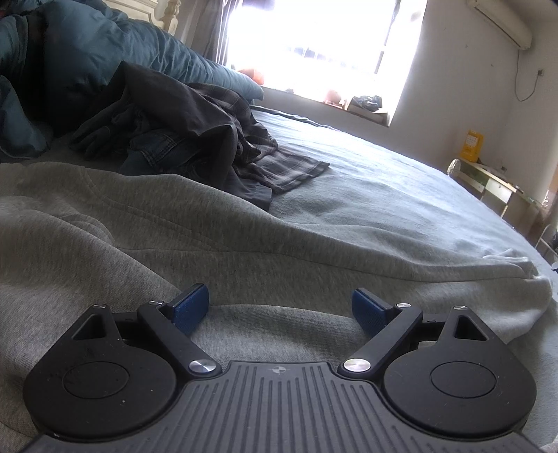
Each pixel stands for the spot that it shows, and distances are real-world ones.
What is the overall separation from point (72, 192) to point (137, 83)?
174mm

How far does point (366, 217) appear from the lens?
1.188ft

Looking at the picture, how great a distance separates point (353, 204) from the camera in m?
0.393

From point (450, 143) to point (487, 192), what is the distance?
0.595m

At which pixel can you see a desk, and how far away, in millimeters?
(495, 184), 1425 millimeters

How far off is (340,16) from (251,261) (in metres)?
2.691

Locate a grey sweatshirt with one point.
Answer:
(194,243)

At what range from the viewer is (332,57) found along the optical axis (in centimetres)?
210.8

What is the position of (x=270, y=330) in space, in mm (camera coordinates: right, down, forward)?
(-6, 55, 137)

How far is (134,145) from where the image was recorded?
0.278 meters

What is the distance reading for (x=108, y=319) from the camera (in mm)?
77

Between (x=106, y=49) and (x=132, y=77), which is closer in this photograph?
(x=132, y=77)

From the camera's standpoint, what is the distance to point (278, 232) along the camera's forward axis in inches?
7.29

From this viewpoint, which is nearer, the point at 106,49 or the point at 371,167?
the point at 106,49

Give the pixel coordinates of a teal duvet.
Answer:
[69, 69]

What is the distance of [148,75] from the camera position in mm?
274

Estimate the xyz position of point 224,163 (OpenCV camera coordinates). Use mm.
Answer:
(-69, -79, 298)

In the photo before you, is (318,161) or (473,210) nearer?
(318,161)

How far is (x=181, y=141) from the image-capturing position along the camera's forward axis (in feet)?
0.945

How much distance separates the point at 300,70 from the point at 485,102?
1779mm
